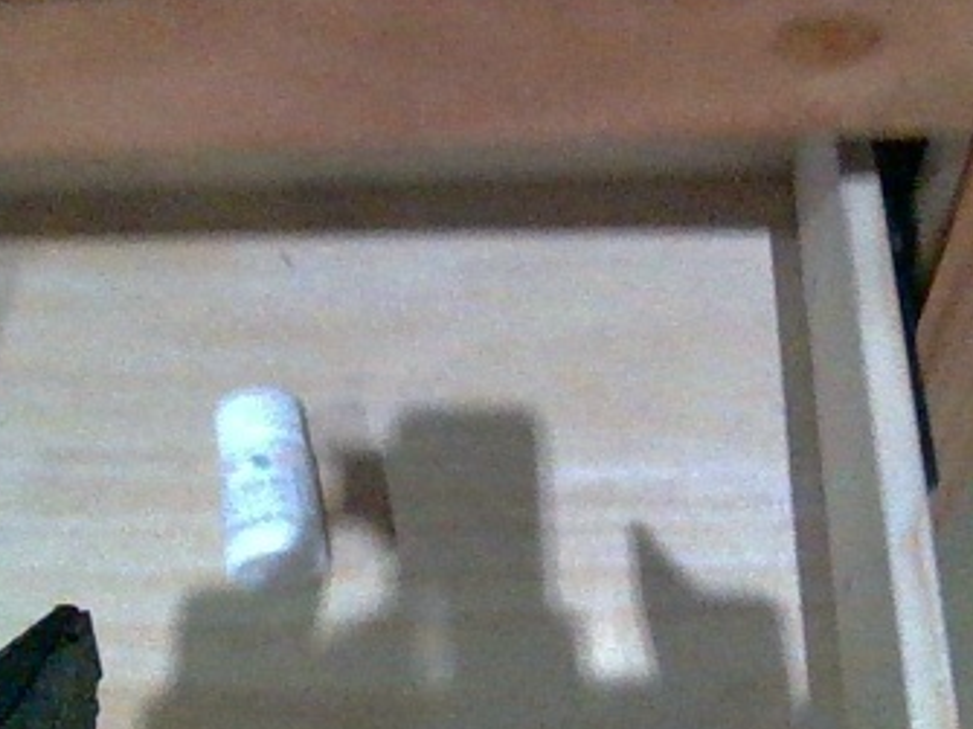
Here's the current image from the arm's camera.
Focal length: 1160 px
(1) Quick sanity check: is the nightstand seen at (410,33) closer than 11 cm to the end effector tips? Reply YES or NO.
Solution: NO
(2) Distance between end-effector fingertips and the drawer seen at (858,559)? Report lengths in cm. Number only.
Solution: 20.7
(3) How much approach distance remains between the fingertips and the medicine bottle seen at (268,489)? Report lengths in cm. Number only.
Solution: 18.8
(4) distance left right from fingers to the medicine bottle seen at (268,489)? Report lengths in cm.
Solution: 6.3 to the left
